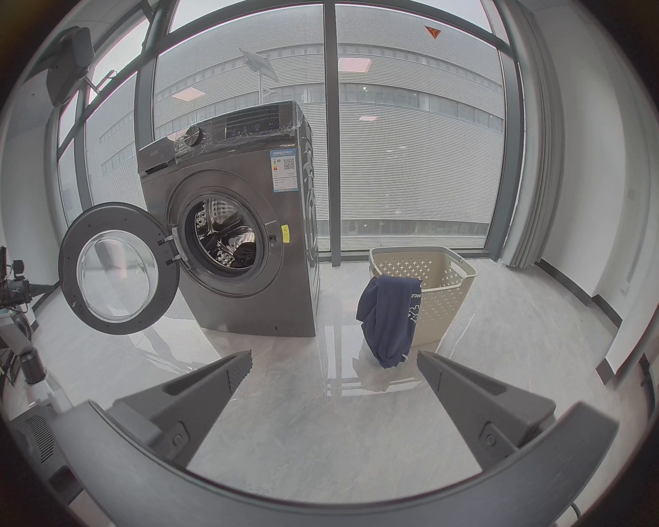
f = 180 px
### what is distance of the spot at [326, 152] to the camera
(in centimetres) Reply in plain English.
From the lens, the spot at [326, 152] is about 100.4 cm away.

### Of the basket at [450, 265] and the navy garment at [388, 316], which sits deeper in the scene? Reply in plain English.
Comparing how far the basket at [450, 265] and the navy garment at [388, 316] are from the camera, the farther is the basket.

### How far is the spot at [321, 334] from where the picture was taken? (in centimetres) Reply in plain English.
The spot at [321, 334] is at a depth of 76.4 cm.

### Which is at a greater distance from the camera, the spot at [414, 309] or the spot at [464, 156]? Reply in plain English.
When the spot at [414, 309] and the spot at [464, 156] are compared by camera distance, the farther is the spot at [464, 156].

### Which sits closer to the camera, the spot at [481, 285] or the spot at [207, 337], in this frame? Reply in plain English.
Of the two, the spot at [481, 285] and the spot at [207, 337], the one nearest the camera is the spot at [207, 337].

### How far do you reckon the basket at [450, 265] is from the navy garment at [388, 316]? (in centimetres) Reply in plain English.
The basket at [450, 265] and the navy garment at [388, 316] are 41.2 cm apart.

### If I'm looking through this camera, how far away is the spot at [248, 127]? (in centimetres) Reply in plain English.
The depth of the spot at [248, 127] is 35.5 cm.

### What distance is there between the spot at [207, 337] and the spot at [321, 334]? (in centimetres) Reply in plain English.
Between the spot at [207, 337] and the spot at [321, 334], the distance is 55.8 cm.

